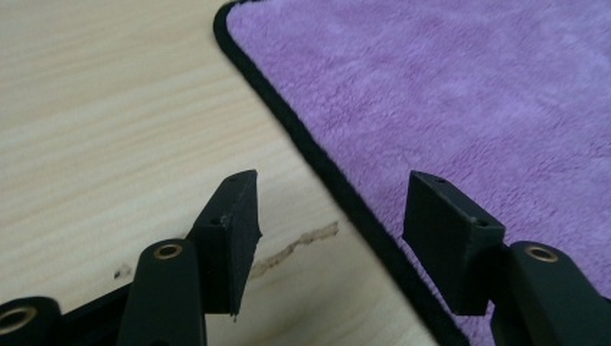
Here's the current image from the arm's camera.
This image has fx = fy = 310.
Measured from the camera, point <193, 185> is 138 mm away.
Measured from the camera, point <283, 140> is 152 mm away.
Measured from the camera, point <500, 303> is 66 mm away.
